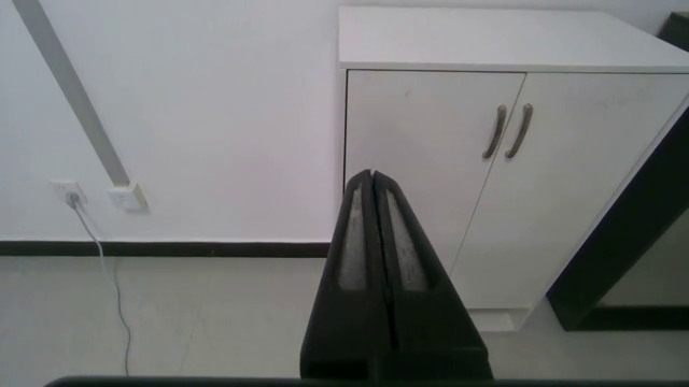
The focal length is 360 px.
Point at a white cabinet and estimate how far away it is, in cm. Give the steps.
Location: (431, 172)
Endpoints: (345, 167), (634, 172)
Apparent size = √((634 - 345)² + (172 - 167)²) = 289 px
Actual size ≈ 48.4 cm
Depth = focal length · actual size / apparent size = 360 · 48.4 / 289 = 60.3 cm
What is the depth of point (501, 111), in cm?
49.5
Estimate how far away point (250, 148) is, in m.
0.86
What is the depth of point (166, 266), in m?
1.11
